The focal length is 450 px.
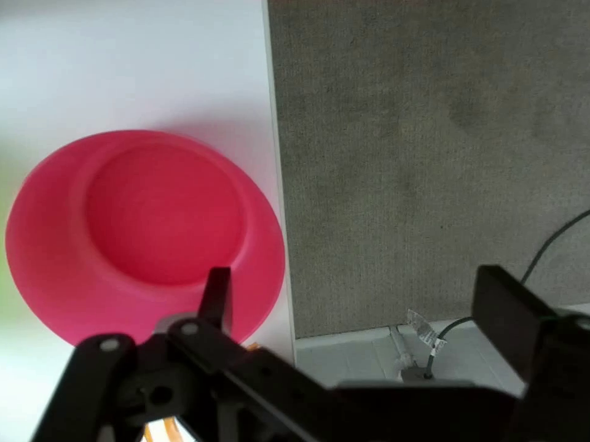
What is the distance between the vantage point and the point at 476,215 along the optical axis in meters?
1.101

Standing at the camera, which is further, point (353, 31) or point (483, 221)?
point (483, 221)

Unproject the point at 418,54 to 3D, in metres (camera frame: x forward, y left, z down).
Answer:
(0.930, -0.247, -0.335)

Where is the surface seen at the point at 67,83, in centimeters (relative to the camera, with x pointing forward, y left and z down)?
(20.0, 10.4, -6.3)

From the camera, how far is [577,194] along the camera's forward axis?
1105mm

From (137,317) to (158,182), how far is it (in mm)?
73

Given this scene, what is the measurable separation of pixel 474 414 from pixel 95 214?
19.9cm

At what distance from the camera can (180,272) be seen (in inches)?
9.65

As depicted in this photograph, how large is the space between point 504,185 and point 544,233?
0.589ft

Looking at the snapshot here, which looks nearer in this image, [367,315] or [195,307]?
[195,307]

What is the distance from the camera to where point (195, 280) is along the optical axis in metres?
0.248

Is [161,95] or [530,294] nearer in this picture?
[530,294]

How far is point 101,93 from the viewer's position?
20.3 centimetres

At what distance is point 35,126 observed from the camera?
0.206m

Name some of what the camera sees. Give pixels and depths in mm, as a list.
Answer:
- floor (455, 154): 1030 mm
- red bowl (147, 221): 231 mm

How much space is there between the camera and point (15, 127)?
20.5cm

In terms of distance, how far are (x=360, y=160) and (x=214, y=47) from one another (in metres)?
0.834

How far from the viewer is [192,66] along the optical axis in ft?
0.665
